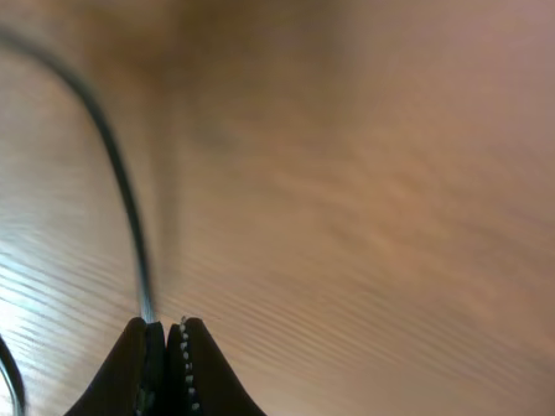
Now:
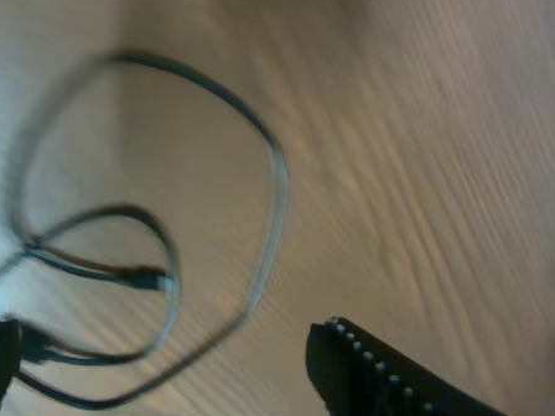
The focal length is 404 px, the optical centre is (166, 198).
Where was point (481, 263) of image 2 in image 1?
[484, 193]
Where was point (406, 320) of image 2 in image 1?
[398, 296]
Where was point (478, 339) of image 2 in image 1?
[510, 293]
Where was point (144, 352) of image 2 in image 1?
out of view
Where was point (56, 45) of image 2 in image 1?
out of view
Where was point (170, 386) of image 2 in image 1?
out of view
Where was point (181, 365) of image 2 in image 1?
out of view
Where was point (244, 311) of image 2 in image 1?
hidden
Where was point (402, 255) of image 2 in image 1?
[362, 214]
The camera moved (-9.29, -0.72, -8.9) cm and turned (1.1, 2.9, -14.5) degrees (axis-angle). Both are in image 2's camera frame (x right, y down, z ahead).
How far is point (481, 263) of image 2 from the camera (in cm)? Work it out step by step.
Same point in image 1: (484, 193)
Lens distortion: small
Corrected for the turn = (484, 193) rotated by (-1.1, -2.9, 14.5) degrees = (443, 275)
Disparity in x = 443 − 481 = -38 px
Pixels from centre = 443 − 166 = 277 px
Depth = (focal length × move right − pixels from centre × move ahead) ÷ disparity = (404 × (-9.29) − 277 × (-8.9)) ÷ (-38) = (-3753.16 − (-2465.3)) ÷ (-38) = -1287.86 ÷ (-38) = 33.9 cm
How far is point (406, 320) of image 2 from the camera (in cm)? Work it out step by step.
Same point in image 1: (398, 296)
Lens distortion: small
Corrected for the turn = (398, 296) rotated by (-1.1, -2.9, 14.5) degrees = (341, 353)
Disparity in x = 341 − 406 = -65 px
Pixels from centre = 341 − 166 = 175 px
Depth = (focal length × move right − pixels from centre × move ahead) ÷ disparity = (404 × (-9.29) − 175 × (-8.9)) ÷ (-65) = (-3753.16 − (-1557.5)) ÷ (-65) = -2195.66 ÷ (-65) = 33.8 cm
